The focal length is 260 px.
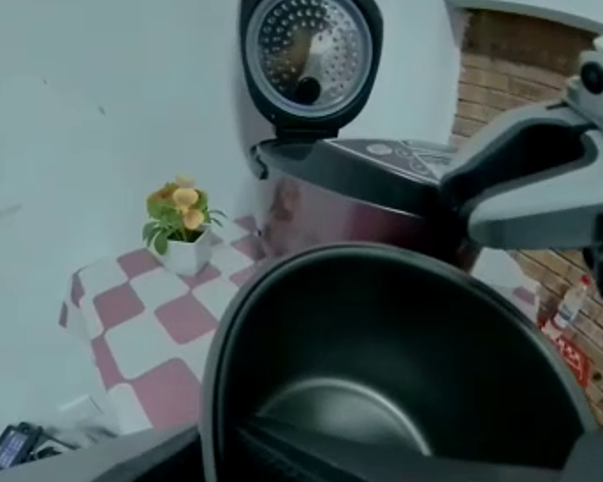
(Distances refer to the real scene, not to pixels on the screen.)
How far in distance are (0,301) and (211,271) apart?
37.1 cm

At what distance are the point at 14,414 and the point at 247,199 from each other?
0.73m

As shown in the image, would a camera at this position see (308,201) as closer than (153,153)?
Yes

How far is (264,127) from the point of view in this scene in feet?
1.83

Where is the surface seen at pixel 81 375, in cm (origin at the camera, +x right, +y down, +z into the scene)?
(-45.9, 27.9, 38.5)

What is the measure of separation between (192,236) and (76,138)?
0.24m

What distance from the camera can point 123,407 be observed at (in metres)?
0.18

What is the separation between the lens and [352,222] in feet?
0.81

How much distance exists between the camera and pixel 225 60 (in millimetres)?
444

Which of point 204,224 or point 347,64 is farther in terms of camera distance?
point 347,64

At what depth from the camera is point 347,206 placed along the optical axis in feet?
0.80

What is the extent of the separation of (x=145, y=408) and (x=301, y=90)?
0.53 metres

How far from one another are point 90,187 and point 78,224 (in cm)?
6.5

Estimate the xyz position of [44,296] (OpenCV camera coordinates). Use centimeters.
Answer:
(-42.8, 7.7, 30.6)

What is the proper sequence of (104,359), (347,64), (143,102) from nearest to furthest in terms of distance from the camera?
1. (104,359)
2. (143,102)
3. (347,64)

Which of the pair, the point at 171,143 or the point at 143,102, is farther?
the point at 171,143

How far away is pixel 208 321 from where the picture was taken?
305mm

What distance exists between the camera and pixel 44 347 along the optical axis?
1.032 ft

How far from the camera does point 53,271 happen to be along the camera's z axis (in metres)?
0.31

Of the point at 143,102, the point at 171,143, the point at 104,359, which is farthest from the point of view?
the point at 171,143

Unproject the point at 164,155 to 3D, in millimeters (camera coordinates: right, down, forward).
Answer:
(-228, -158, 419)

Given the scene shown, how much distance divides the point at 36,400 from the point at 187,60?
74.3 centimetres

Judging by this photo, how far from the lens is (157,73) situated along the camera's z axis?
0.36m
